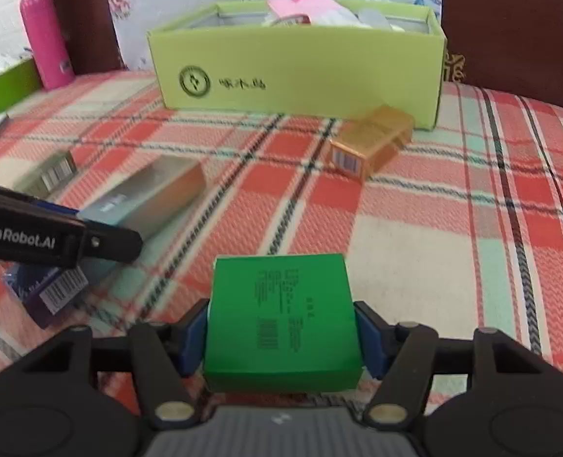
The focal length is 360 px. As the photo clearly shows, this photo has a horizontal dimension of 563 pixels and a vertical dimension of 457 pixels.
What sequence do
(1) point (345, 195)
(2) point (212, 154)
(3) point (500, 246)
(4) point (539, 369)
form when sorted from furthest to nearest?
(2) point (212, 154) → (1) point (345, 195) → (3) point (500, 246) → (4) point (539, 369)

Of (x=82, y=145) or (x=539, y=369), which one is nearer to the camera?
(x=539, y=369)

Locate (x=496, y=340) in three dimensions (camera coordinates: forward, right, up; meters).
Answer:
(0.078, 0.055, -0.029)

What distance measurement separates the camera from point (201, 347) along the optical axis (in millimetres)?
119

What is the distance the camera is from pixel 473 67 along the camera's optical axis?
1.242ft

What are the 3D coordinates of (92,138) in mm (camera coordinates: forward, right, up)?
(340, -201, 94)

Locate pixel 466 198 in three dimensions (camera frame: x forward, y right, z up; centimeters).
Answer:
(23.7, 13.3, 2.1)

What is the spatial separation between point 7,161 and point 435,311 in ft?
1.47

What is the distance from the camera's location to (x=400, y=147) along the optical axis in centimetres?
28.0

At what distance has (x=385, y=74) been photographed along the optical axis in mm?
275

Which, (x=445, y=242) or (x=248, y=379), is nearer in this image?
(x=248, y=379)

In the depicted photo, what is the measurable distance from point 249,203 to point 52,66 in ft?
1.77

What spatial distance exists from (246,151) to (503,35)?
34.7 cm

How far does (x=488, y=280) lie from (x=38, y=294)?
0.24m

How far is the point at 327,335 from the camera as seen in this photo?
12.4cm

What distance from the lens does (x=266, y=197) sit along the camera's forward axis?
0.25 m

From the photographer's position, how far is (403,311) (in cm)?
17.7

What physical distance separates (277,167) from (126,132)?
179mm

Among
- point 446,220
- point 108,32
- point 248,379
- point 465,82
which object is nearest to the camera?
point 248,379

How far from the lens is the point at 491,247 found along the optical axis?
0.664 feet

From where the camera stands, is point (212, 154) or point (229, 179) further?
point (212, 154)

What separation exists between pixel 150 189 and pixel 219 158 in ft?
0.28

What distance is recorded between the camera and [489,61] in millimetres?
364
